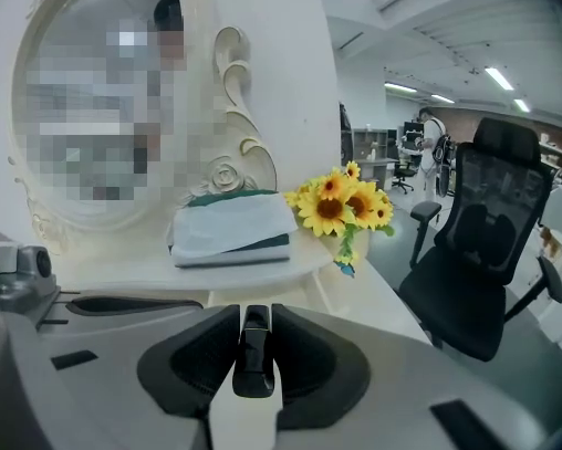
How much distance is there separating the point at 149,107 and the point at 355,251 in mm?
386

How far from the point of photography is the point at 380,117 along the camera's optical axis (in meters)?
2.870

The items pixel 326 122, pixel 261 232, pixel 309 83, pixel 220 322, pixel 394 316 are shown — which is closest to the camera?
pixel 220 322

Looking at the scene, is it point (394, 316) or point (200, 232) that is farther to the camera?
point (394, 316)

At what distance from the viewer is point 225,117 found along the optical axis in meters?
0.208

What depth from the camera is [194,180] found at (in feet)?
0.805

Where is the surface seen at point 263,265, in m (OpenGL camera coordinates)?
(-0.021, -0.052, -0.206)

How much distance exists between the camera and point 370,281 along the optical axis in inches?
10.99

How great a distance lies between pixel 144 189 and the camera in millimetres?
217

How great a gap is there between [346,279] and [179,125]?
0.368 metres

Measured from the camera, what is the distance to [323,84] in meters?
0.255

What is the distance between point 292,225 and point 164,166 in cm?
21.2

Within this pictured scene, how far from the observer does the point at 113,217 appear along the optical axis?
0.220 metres

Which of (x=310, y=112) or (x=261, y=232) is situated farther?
(x=310, y=112)

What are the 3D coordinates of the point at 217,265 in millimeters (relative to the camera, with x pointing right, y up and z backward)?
(-82, -54, -203)

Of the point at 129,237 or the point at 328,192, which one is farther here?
the point at 129,237

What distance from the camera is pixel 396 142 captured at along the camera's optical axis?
9.717 ft

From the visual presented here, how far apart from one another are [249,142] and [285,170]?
0.093 metres

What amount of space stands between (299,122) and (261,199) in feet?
0.591

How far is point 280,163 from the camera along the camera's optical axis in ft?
0.975

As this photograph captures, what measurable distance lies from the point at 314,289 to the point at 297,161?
0.733 feet

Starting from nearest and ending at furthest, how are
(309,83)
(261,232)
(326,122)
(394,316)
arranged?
(261,232) < (394,316) < (309,83) < (326,122)

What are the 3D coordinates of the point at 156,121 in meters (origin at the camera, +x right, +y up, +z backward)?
(-0.197, 0.172, -0.200)
